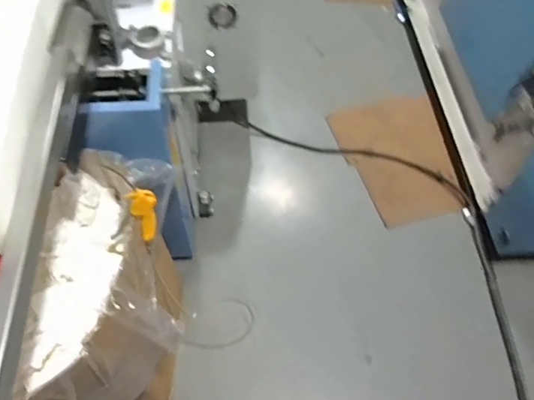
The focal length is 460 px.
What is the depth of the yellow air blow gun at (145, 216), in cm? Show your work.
Opposite edges: (137, 188), (148, 241)
Physical size: about 11.4 cm
Apparent size = sqrt((148 - 137)^2 + (241 - 188)^2) = 54 px
Depth = focal length * physical size / apparent size = 460 * 11.4 / 54 = 97.1 cm
